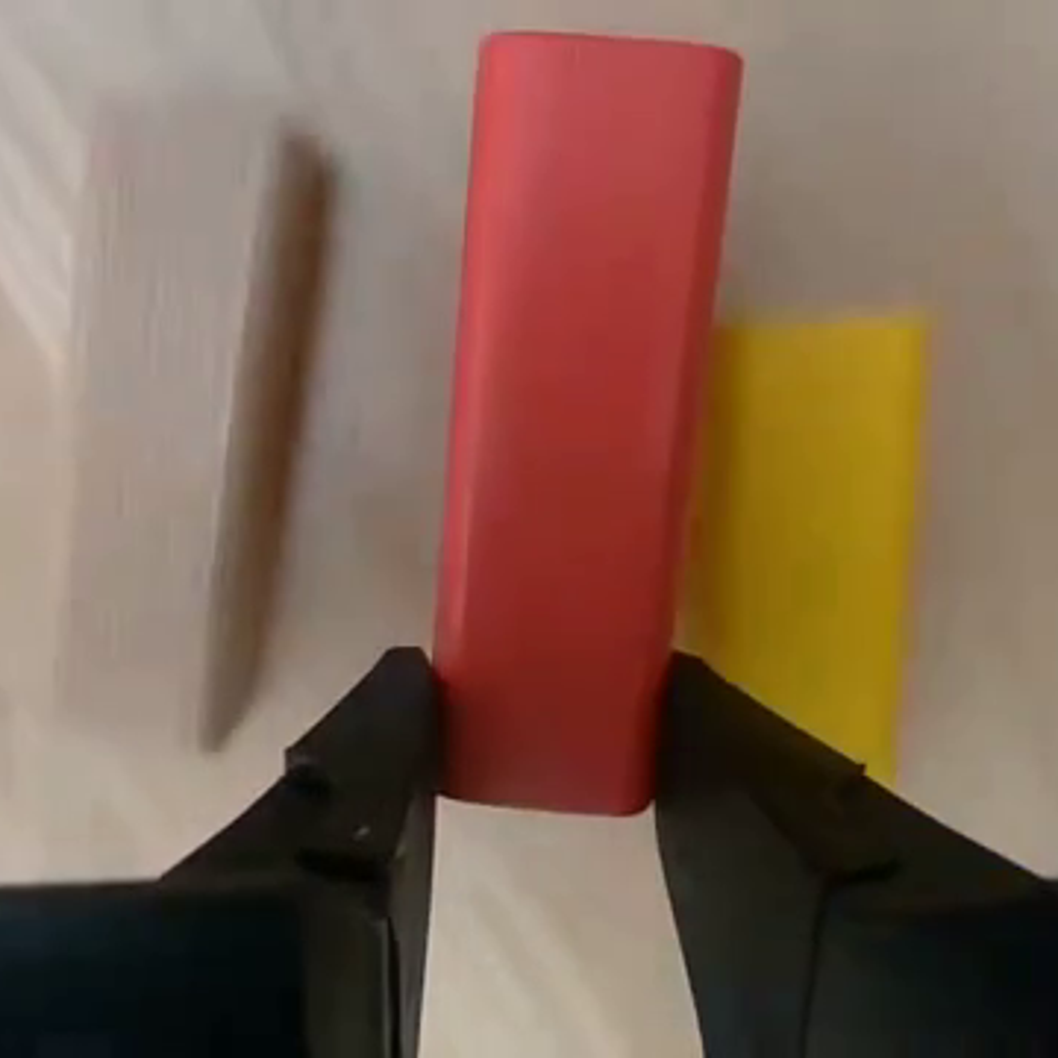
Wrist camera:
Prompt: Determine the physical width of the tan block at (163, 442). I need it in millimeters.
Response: Approximately 31 mm.

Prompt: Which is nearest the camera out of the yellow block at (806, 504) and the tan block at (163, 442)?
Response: I'd say the yellow block.

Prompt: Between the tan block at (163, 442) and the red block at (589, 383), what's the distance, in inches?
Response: About 2.7 in.

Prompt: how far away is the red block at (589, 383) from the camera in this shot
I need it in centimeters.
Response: Close to 8.9 cm.

